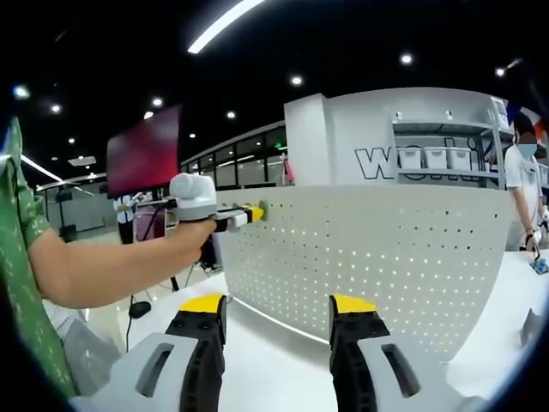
**Question:** Ranking the surface at <234, 332> and the surface at <263, 178> by distance from the camera, which comes out farther?
**Answer:** surface at <263, 178>

**Question:** Is distance camera to the surface at <237, 342> smaller than 700 millimetres?
**Answer:** yep

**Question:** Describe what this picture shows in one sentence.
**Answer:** A wide-angle view past two yellow-tipped gripper jaws shows a person in a green top holding a device up to a pale board full of holes, with shelves and another person in the background.

**Question:** How far away does the white table at <274, 360> sit from the point where this was shot in mm?
**Answer:** 309

**Question:** How far back from the lens is the surface at <344, 275> in mm?
**Answer:** 305

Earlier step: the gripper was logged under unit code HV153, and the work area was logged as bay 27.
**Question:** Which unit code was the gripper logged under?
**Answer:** Unit code HV153

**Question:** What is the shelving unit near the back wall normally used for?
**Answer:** It is used for storing and organising items.

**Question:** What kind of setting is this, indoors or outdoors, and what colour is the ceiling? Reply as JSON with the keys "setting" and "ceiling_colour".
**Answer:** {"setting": "indoors", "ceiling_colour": "black"}

